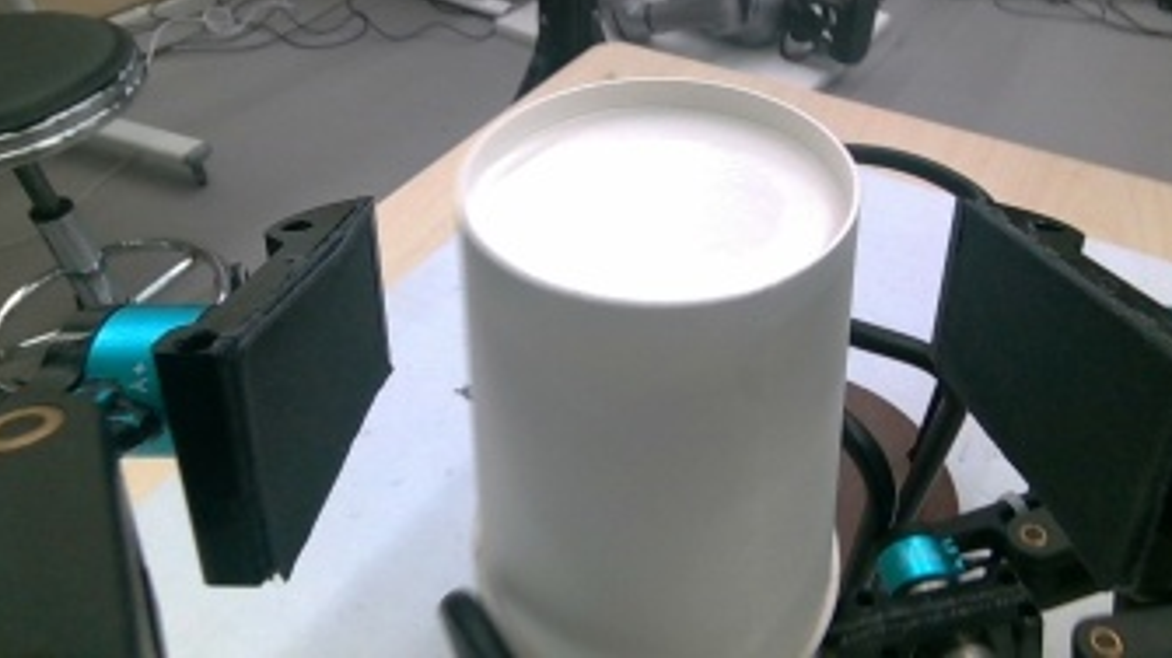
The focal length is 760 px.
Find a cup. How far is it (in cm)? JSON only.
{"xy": [659, 341], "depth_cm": 9.6}
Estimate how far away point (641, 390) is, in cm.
10.0
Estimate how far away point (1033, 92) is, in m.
1.88
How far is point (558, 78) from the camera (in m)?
0.60
